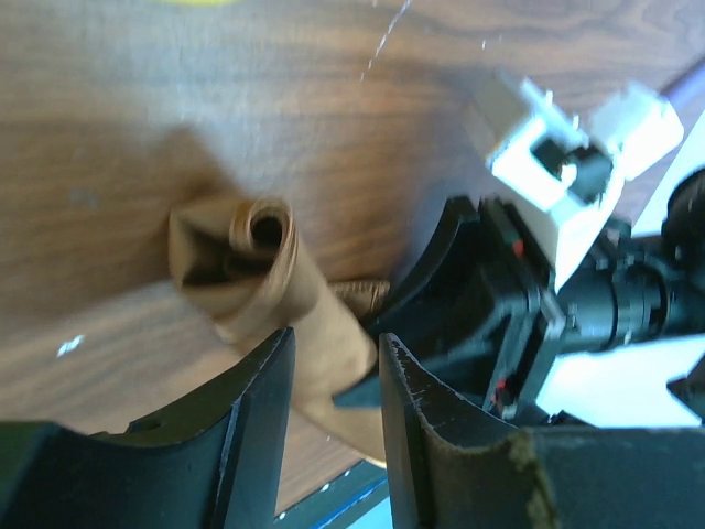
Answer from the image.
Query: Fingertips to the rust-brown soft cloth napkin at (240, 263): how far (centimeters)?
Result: roughly 4.2 centimetres
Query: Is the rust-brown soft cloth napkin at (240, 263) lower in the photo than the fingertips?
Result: no
